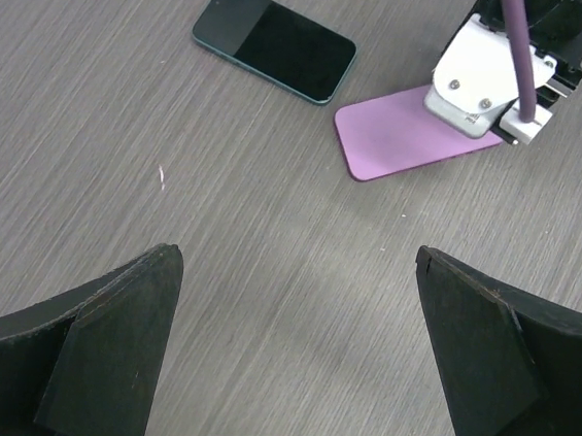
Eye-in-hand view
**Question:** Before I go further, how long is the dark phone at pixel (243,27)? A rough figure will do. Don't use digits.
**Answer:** Fifteen centimetres.

